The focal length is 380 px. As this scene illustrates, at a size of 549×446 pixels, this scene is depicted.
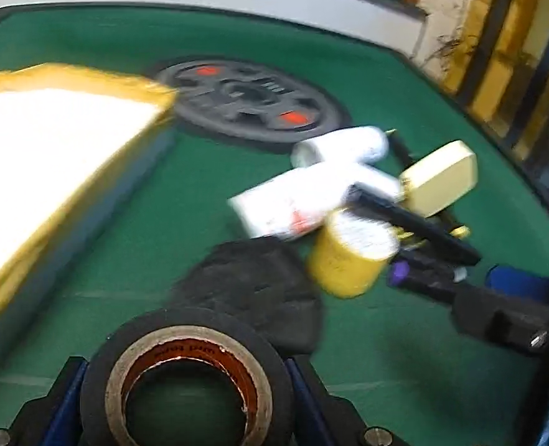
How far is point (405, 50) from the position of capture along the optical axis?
5.115 ft

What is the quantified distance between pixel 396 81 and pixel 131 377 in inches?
25.54

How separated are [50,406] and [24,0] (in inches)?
59.67

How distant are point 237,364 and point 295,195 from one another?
11.4 cm

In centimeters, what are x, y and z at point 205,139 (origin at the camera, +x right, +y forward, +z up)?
(-5.3, 29.9, 6.7)

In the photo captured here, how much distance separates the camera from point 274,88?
1.380 feet

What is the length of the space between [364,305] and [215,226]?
0.099m

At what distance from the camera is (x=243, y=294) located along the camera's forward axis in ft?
0.530

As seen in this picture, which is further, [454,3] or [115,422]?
[454,3]

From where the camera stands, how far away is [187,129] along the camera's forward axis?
305mm

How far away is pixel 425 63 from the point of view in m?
1.614

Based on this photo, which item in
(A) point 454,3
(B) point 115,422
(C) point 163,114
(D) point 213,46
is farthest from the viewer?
(A) point 454,3

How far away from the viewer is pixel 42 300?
149 millimetres

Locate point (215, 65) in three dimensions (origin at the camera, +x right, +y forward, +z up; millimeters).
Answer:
(-63, 435, 191)

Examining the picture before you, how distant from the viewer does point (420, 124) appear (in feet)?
1.590

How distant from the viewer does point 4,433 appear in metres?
0.060

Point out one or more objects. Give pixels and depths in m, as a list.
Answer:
- green table (392, 371): 0.186 m
- black tape roll (187, 402): 0.144 m

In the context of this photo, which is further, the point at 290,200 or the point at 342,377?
the point at 290,200
